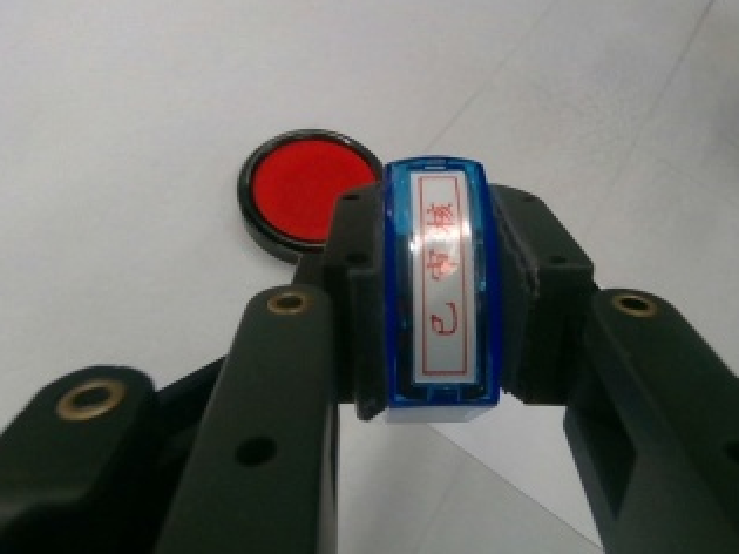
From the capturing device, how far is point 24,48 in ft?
0.86

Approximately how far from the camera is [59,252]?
21.5 cm

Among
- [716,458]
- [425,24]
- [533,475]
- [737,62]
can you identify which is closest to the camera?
[716,458]

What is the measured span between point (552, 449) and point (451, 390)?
0.449 feet

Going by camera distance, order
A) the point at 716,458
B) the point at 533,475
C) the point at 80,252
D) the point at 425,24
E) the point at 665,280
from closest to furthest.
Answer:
the point at 716,458, the point at 533,475, the point at 80,252, the point at 665,280, the point at 425,24

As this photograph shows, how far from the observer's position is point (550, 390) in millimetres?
87

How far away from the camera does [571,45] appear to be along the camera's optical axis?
320mm

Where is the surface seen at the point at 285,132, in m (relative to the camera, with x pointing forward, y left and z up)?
(0.258, 0.042, 0.072)

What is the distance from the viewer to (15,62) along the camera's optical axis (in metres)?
0.26

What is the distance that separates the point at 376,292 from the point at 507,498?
0.14 meters

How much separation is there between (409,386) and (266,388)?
1.34 inches

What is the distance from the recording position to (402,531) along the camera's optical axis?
181mm

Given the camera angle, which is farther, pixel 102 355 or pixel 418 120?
pixel 418 120

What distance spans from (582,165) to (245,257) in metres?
0.19

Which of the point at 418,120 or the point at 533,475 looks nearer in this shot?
the point at 533,475

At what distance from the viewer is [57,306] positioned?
0.20m

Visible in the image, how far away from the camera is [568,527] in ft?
0.62

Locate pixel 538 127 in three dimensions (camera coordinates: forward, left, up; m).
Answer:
(0.283, -0.096, 0.084)

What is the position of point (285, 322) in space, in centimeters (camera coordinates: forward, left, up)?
(7.4, 1.2, -0.7)

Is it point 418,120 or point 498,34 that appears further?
point 498,34

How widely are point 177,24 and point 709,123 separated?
0.32 m

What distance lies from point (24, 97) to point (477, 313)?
25.8 centimetres

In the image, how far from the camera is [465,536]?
0.18 metres
